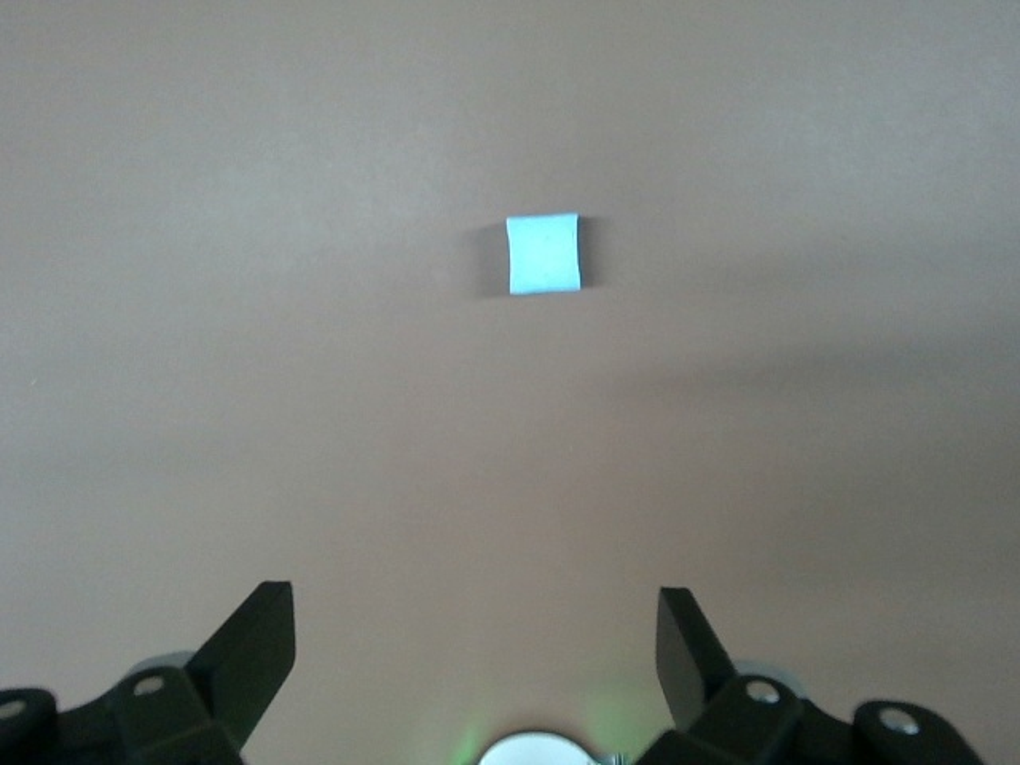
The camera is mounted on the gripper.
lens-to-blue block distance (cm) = 53.6
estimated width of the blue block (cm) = 5.8
